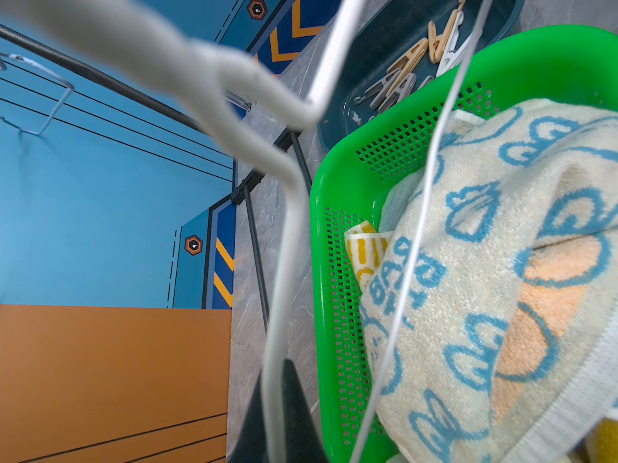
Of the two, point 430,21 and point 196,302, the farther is point 196,302.
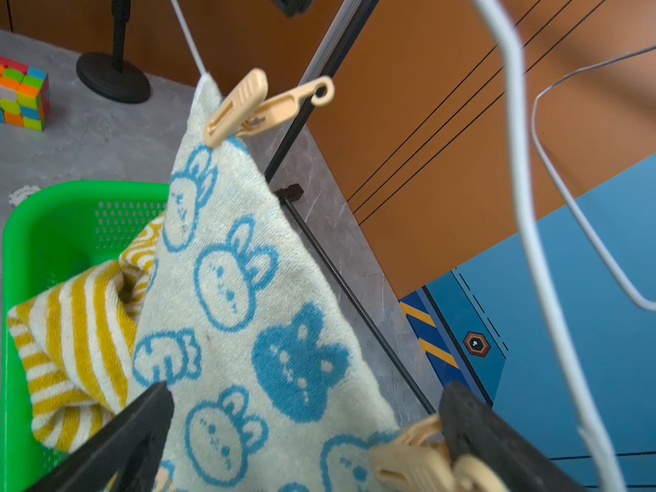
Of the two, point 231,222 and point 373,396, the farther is point 231,222.
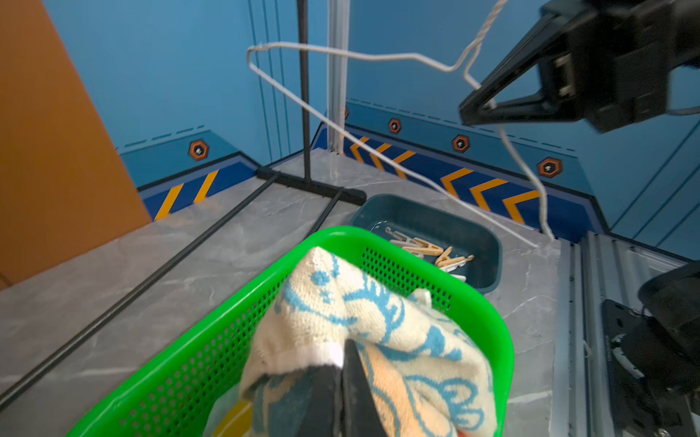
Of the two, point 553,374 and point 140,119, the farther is point 140,119.
